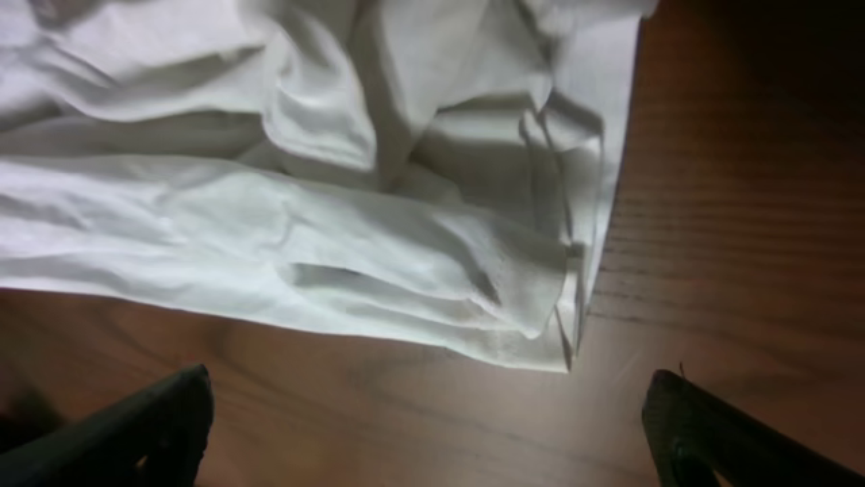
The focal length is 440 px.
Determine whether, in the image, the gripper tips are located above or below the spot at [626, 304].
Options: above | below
below
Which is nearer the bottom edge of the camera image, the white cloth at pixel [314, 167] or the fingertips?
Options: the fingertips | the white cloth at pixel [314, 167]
the fingertips
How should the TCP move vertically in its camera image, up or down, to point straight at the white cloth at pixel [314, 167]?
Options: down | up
up
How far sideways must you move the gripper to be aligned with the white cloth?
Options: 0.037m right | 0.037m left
0.037m left
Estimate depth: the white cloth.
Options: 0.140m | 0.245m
0.140m
